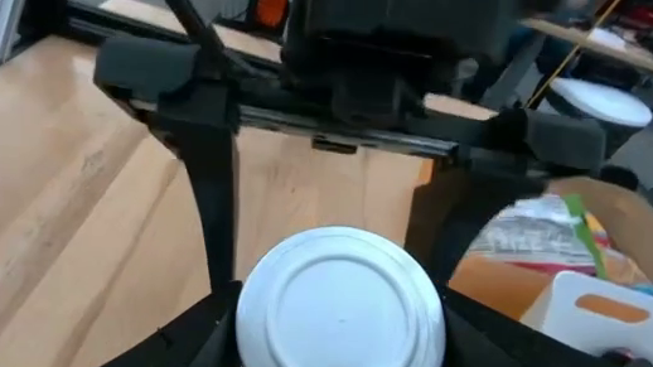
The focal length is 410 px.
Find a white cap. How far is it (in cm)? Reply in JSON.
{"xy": [342, 318], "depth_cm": 8.2}
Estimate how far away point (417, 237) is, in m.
0.17
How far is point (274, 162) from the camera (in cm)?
44.3
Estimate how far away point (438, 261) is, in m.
0.16
